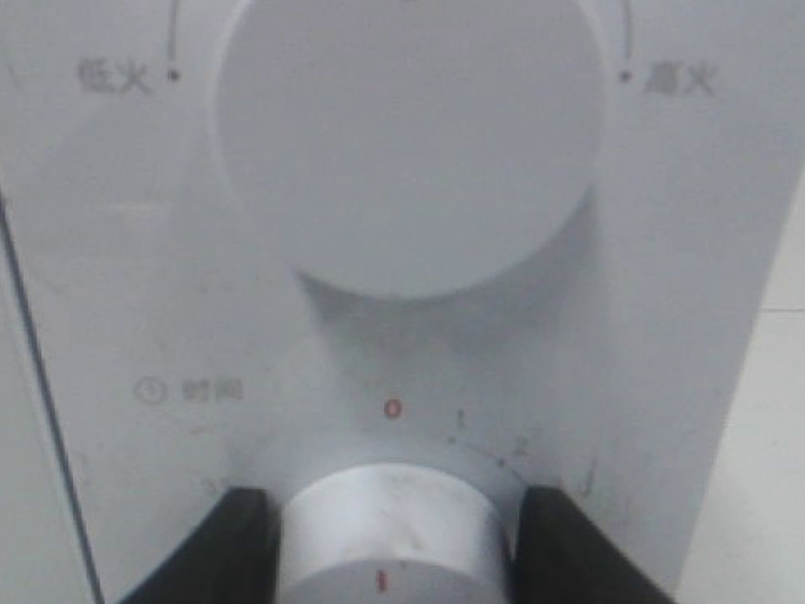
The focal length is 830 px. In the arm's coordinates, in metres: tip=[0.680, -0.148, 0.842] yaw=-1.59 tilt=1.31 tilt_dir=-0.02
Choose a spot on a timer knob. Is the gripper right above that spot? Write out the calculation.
Timer knob: pixel (386, 601)
Going straight down, the gripper lands at: (390, 546)
Offset right in the image ≈ -0.001 m
Offset up in the image ≈ -0.012 m
Image right, in the arm's axes = (cos(yaw), sin(yaw)) = (cos(-1.59), sin(-1.59)) = (-0.019, -1.000)
Image up, in the arm's axes = (-sin(yaw), cos(yaw)) = (1.000, -0.019)
Move = offset right × image right + offset up × image up = -0.001 × (-0.019, -1.000) + (-0.012) × (1.000, -0.019) = (-0.012, 0.001) m
Target = tip + move = (0.680, -0.148) + (-0.012, 0.001) = (0.668, -0.147) m
Distance to move = √((-0.012)² + 0.001²) = 0.012 m
Lined up (within 0.02 m)? 0.012 < 0.02, so yes
